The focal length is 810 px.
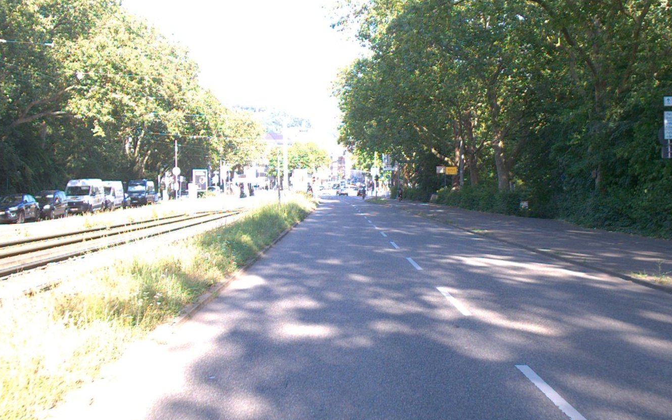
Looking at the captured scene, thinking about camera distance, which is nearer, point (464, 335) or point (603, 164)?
point (464, 335)

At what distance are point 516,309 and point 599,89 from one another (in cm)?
1952

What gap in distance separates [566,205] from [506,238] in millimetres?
16310

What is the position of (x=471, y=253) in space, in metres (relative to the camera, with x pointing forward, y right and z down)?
(19.71, 3.29, 1.01)

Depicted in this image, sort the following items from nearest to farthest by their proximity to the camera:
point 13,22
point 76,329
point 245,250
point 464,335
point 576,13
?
point 76,329 < point 464,335 < point 245,250 < point 576,13 < point 13,22

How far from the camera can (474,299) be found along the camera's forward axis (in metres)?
11.5

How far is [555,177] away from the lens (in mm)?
44838

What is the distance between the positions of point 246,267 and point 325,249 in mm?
5443

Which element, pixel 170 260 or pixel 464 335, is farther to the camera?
pixel 170 260

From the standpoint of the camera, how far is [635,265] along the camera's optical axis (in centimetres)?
1559

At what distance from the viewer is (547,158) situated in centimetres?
4532

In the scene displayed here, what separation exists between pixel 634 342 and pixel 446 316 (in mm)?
2322

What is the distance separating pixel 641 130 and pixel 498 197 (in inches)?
912

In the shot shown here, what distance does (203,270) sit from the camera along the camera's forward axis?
12716 mm

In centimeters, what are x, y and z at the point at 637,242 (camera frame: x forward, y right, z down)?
(2085, 781, 81)

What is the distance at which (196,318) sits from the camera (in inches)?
385

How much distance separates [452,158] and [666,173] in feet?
157

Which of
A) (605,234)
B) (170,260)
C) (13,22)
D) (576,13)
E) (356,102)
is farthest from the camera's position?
(356,102)

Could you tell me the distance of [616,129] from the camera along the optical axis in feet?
86.9

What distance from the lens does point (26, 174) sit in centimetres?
6594

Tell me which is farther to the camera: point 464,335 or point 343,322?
point 343,322

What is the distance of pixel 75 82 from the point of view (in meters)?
56.7

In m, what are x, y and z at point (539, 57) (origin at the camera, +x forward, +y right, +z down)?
(44.92, 11.38, -8.14)
